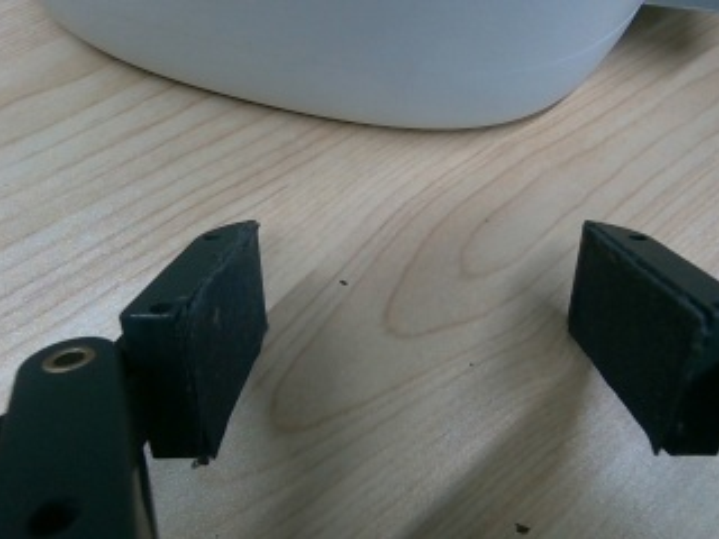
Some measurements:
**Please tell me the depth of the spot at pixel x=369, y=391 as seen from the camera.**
0.101 m

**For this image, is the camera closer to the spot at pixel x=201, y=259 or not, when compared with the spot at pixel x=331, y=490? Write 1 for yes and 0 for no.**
1

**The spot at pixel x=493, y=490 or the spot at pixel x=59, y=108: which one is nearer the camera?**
the spot at pixel x=493, y=490

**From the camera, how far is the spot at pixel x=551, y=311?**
0.106 m

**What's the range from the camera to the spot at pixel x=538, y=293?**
0.108 m

